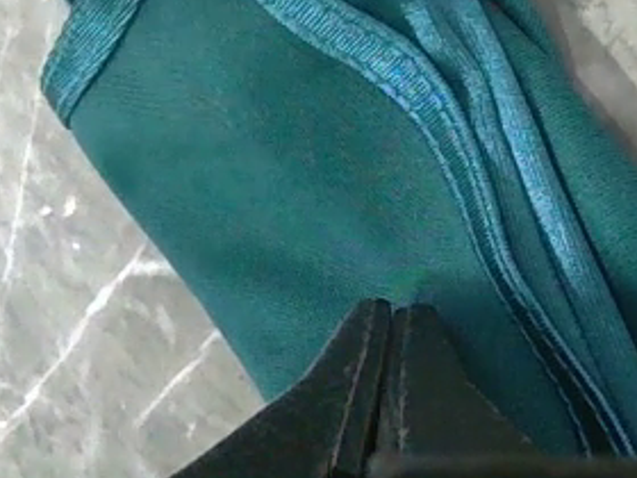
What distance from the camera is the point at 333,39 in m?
0.138

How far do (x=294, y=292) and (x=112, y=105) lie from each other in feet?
0.151

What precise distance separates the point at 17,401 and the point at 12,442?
0.56 inches

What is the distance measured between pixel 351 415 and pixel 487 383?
0.040 metres

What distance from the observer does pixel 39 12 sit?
0.835ft

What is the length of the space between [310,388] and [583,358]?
3.5cm

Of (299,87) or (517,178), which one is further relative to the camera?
(299,87)

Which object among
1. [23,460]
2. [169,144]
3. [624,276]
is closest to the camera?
[624,276]

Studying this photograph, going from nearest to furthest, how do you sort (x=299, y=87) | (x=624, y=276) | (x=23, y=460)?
(x=624, y=276) → (x=299, y=87) → (x=23, y=460)

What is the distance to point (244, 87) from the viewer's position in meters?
0.154

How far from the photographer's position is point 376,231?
144mm

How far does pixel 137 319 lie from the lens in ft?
0.761

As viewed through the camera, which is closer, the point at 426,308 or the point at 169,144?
the point at 426,308

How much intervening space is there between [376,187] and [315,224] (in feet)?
0.052

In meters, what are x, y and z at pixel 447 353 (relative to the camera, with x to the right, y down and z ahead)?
(0.015, 0.014, 0.117)

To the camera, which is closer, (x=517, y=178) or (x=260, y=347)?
(x=517, y=178)

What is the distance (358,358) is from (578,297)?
0.092ft

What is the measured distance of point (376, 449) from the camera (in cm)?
9.0

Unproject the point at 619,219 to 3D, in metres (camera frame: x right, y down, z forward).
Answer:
(0.037, -0.002, 0.117)

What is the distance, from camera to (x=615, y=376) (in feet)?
0.381

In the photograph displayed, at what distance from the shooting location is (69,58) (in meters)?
0.172

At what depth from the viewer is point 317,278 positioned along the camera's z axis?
6.18 inches

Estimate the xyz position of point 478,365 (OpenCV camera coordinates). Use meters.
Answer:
(0.022, 0.017, 0.133)
